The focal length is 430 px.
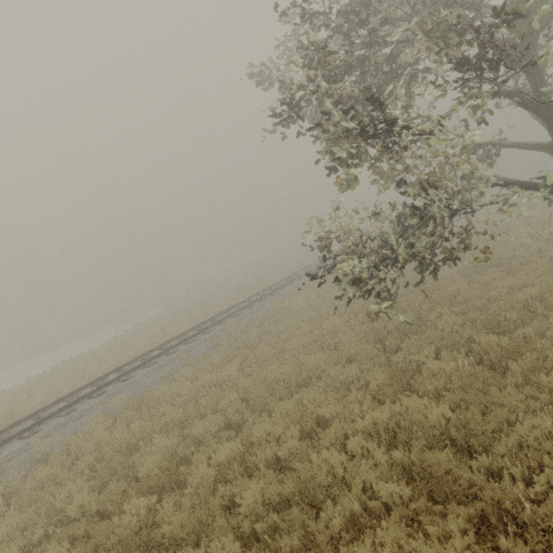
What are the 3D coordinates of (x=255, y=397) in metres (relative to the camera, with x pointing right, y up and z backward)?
(-0.56, -2.75, -10.26)

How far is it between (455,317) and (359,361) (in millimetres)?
2522

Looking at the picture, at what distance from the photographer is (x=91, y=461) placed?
10056 mm

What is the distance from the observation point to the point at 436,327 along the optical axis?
11.5m

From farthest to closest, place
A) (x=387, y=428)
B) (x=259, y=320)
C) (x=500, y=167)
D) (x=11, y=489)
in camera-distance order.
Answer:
(x=500, y=167)
(x=259, y=320)
(x=11, y=489)
(x=387, y=428)

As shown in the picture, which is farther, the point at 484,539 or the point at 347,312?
the point at 347,312

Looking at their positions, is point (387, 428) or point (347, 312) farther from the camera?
point (347, 312)

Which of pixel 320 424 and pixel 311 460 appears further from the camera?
pixel 320 424

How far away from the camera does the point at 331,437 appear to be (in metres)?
7.19

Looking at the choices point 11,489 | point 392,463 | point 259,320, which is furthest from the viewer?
point 259,320

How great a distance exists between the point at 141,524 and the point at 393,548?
3.91 metres

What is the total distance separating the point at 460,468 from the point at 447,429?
3.61 ft

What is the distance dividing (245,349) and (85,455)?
20.4 feet

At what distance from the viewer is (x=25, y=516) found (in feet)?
27.4

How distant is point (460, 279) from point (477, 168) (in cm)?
691

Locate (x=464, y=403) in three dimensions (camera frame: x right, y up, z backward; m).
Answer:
(2.86, -1.90, -7.15)

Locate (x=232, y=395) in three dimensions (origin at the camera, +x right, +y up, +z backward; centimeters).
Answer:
(-111, -277, -1051)

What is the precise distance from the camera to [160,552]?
21.1 ft
